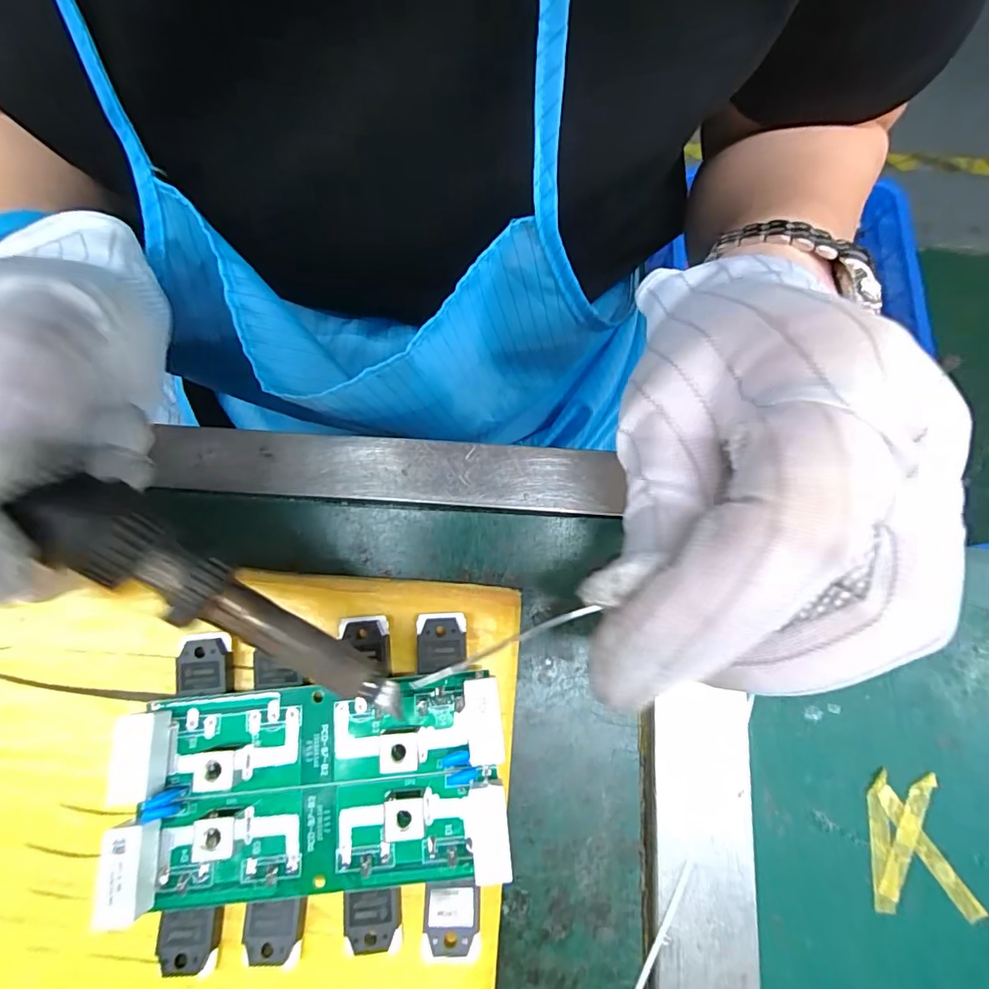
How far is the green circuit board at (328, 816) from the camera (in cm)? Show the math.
Edge pixels: (103, 840), (506, 792)
Actual size ≈ 11.5 cm
Size in pixels = √((506 − 103)² + (840 − 792)²) = 406 px
Focal length ≈ 500 px
Depth = focal length × actual size ÷ size in pixels = 500 × 11.5 ÷ 406 = 14.2 cm
